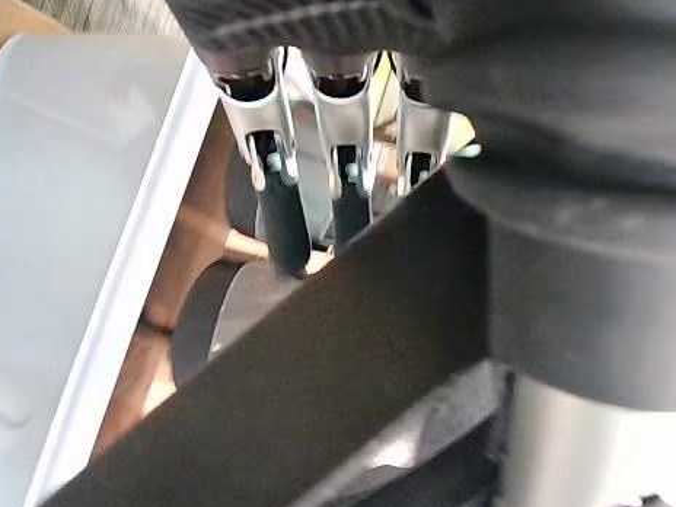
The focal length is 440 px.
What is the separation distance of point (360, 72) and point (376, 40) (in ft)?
0.131

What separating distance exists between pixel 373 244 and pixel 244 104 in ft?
0.242

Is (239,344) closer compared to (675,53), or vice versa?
(675,53)

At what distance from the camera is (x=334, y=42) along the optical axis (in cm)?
8.5

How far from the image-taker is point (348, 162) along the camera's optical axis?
5.59 inches

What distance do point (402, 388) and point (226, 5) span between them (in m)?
0.070

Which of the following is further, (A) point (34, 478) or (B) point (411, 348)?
(A) point (34, 478)

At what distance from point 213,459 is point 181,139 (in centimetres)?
33.0

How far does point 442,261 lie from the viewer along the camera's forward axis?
6.5 cm

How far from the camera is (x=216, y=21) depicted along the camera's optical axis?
8.4 cm

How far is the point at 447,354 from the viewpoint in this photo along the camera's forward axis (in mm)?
61

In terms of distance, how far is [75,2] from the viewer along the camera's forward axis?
2.436 feet

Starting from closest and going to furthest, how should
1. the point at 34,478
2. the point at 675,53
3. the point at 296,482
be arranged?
the point at 675,53 → the point at 296,482 → the point at 34,478

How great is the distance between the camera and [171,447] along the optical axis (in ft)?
0.214

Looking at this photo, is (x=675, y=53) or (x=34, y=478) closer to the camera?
(x=675, y=53)

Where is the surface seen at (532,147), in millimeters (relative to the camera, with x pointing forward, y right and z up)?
(45, 21, 11)

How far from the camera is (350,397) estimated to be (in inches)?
2.53

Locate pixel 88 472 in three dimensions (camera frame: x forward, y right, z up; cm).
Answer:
(7.1, -3.7, -3.3)

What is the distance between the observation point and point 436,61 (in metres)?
0.053

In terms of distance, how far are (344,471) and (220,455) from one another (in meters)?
0.017

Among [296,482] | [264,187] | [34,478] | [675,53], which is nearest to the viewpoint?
[675,53]

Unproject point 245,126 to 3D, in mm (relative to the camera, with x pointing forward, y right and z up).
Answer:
(131, -26, 36)

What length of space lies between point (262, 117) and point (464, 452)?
0.101 meters
